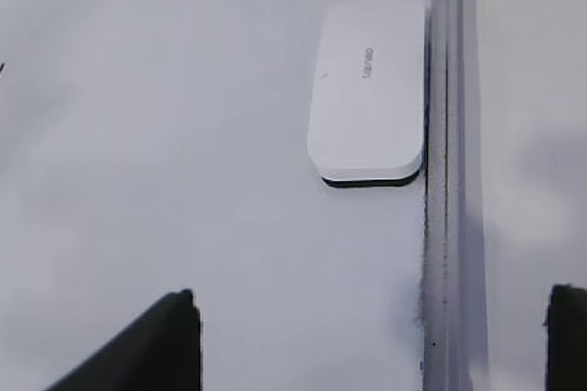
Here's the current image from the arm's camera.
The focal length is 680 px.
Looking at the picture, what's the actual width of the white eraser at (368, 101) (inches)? around 2.5 in
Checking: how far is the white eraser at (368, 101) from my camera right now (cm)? around 38.2 cm
